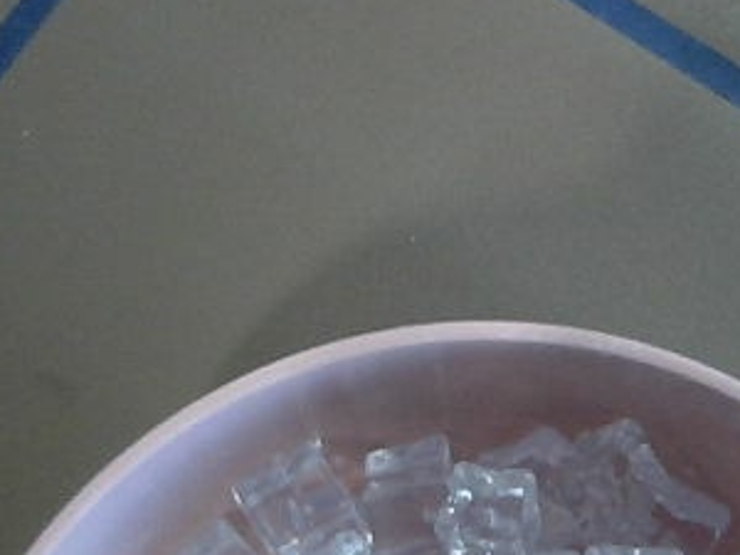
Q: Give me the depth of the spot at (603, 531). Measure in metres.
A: roughly 0.244m
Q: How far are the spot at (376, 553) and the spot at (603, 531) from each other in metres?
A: roughly 0.050m
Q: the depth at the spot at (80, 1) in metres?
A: roughly 0.332m
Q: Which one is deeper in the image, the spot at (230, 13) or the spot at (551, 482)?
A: the spot at (230, 13)
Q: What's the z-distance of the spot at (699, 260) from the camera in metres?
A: roughly 0.301m
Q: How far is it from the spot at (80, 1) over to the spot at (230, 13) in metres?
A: roughly 0.043m
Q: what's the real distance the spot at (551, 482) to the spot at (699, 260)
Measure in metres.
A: roughly 0.087m
